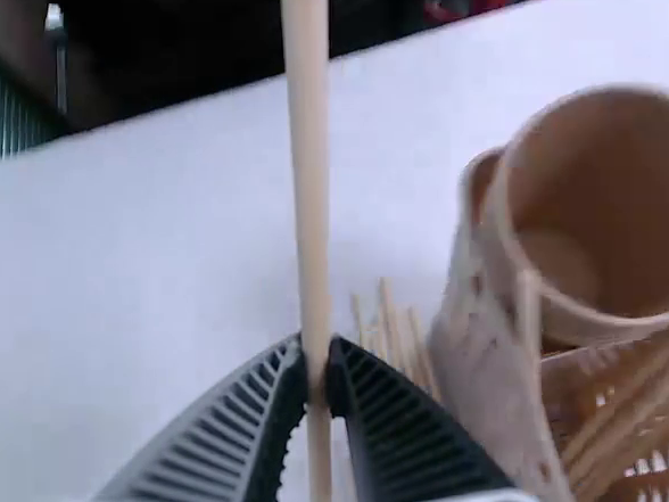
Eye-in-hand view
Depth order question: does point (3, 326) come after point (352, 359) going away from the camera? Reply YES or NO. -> YES
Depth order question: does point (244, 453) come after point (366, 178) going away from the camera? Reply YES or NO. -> NO
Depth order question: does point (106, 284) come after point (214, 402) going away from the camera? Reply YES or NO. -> YES
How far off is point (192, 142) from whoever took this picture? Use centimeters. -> 40.2
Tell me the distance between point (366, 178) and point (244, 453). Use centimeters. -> 29.4
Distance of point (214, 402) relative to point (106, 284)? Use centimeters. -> 29.3
